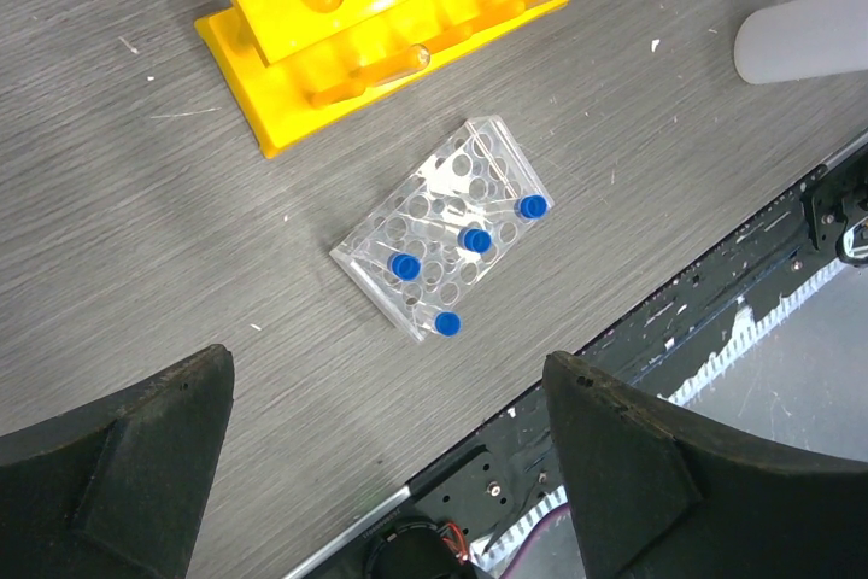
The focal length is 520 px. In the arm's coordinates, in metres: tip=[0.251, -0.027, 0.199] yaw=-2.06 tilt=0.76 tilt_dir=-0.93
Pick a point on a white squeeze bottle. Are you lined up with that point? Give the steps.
White squeeze bottle: at (805, 39)
Where the gripper would land if lowered straight down: (274, 266)
Gap right in the picture ≈ 0.391 m
Gap up in the picture ≈ 0.159 m
Picture right, in the arm's axes = (cos(yaw), sin(yaw)) = (cos(-2.06), sin(-2.06)) = (-0.470, -0.883)
Picture up, in the arm's axes = (-sin(yaw), cos(yaw)) = (0.883, -0.470)
Move = gap right × picture right + gap up × picture up = 0.391 × (-0.470, -0.883) + 0.159 × (0.883, -0.470) = (-0.043, -0.420) m
New position = tip + move = (0.251, -0.027) + (-0.043, -0.420) = (0.208, -0.447) m
Distance to move = √((-0.043)² + (-0.420)²) = 0.422 m
Lined up (within 0.02 m)? 0.422 ≥ 0.02, so no
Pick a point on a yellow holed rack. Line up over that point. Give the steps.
Yellow holed rack: at (308, 33)
Where the gripper would land if lowered straight down: (274, 266)
Gap right in the picture ≈ 0.002 m
Gap up in the picture ≈ 0.110 m
Picture right, in the arm's axes = (cos(yaw), sin(yaw)) = (cos(-2.06), sin(-2.06)) = (-0.470, -0.883)
Picture up, in the arm's axes = (-sin(yaw), cos(yaw)) = (0.883, -0.470)
Move = gap right × picture right + gap up × picture up = 0.002 × (-0.470, -0.883) + 0.110 × (0.883, -0.470) = (0.096, -0.053) m
New position = tip + move = (0.251, -0.027) + (0.096, -0.053) = (0.347, -0.080) m
Distance to move = √(0.096² + (-0.053)²) = 0.110 m
Lined up to begin with (within 0.02 m)? 0.110 ≥ 0.02, so no
